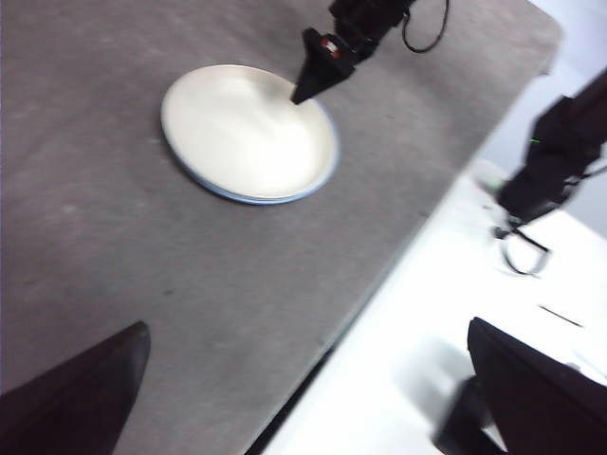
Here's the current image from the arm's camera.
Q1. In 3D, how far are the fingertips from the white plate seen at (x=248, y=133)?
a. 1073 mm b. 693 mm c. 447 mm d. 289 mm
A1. c

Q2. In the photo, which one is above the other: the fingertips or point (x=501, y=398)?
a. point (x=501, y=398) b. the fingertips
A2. b

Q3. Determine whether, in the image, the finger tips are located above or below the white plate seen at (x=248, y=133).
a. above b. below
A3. b

